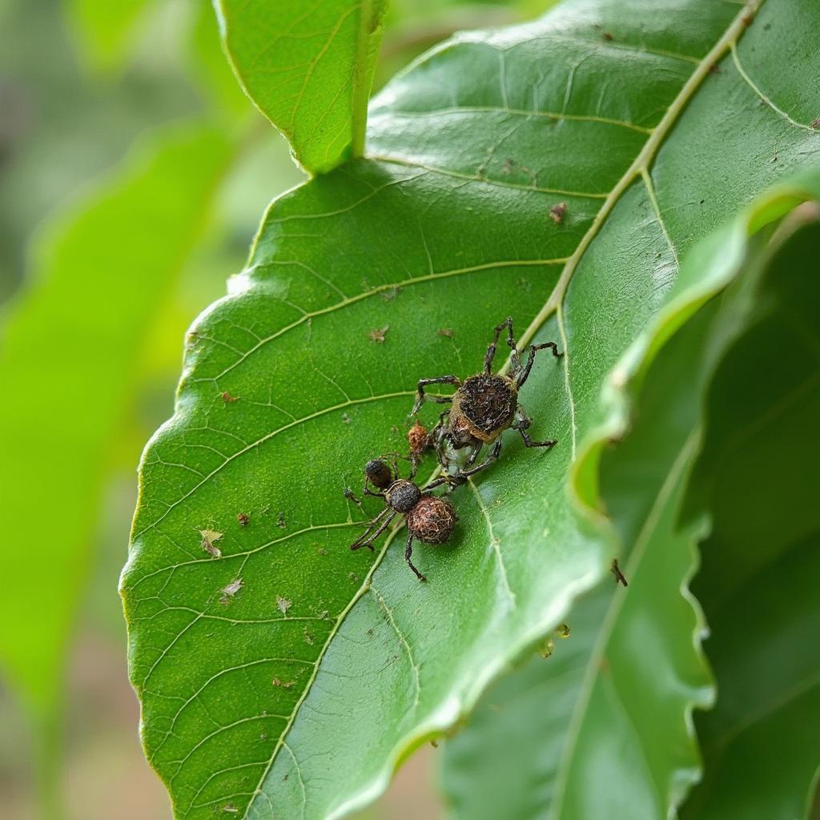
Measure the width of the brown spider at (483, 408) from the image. 14 mm
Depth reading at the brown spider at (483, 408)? 136 mm
